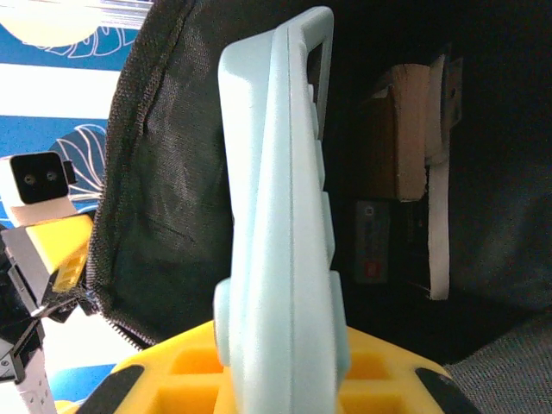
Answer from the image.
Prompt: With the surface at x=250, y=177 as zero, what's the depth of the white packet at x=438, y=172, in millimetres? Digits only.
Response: 189

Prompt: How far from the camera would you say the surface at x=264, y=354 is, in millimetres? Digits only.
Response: 50

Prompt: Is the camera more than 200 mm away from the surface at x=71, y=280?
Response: Yep.

